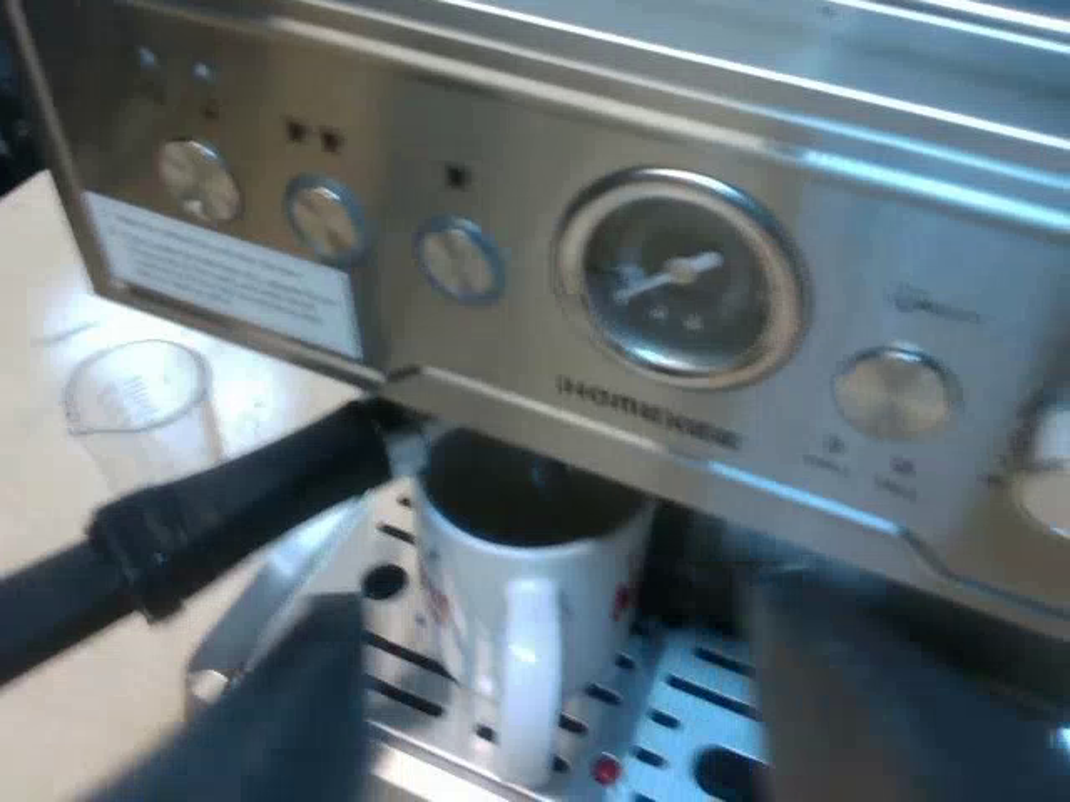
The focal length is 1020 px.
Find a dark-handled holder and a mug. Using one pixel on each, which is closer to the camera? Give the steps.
Dark-handled holder: pixel (218, 502), depth: about 25.3 cm
Mug: pixel (460, 619), depth: about 33.7 cm
Depths: 25.3 < 33.7
Answer: dark-handled holder
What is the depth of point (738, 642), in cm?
39.2
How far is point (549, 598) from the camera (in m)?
0.307
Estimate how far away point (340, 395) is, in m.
0.547
